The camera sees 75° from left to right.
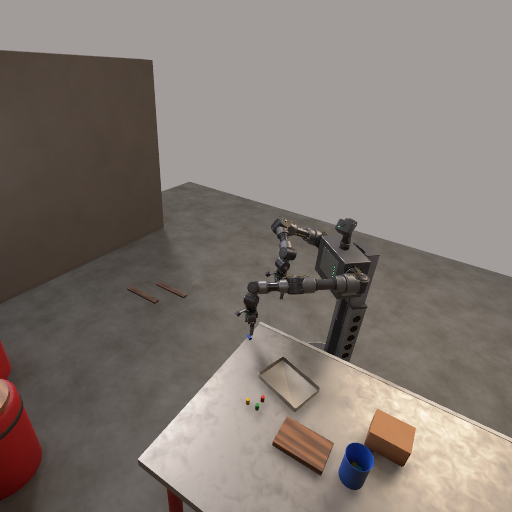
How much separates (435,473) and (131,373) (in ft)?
7.285

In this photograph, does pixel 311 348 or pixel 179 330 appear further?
pixel 179 330

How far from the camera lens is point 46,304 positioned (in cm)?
336.9

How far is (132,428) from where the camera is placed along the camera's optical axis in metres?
2.342

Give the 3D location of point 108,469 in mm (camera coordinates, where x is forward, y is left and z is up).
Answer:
(2103, 935, -1353)

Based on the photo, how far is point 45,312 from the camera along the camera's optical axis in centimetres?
326.9

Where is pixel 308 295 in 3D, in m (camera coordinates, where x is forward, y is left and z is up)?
(3.856, -0.610, -0.459)

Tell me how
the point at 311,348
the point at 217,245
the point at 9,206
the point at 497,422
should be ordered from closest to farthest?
1. the point at 311,348
2. the point at 497,422
3. the point at 9,206
4. the point at 217,245

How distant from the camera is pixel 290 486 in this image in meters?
1.372

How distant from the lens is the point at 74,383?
2614 mm

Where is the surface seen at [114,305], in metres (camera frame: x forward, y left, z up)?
(3.438, 1.467, -0.513)

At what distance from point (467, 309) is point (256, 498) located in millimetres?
3560

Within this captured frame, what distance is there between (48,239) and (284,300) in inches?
103.57

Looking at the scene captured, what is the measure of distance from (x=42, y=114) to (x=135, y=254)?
1.836 meters

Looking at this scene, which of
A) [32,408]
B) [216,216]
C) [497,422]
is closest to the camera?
[32,408]

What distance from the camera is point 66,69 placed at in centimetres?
315.0

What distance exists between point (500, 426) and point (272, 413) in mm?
2125

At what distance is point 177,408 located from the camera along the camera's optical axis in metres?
2.501

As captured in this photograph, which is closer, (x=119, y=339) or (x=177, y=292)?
(x=119, y=339)

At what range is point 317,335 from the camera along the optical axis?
3.297 meters

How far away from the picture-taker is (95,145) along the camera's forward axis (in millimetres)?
3654

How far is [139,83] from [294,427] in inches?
156.16
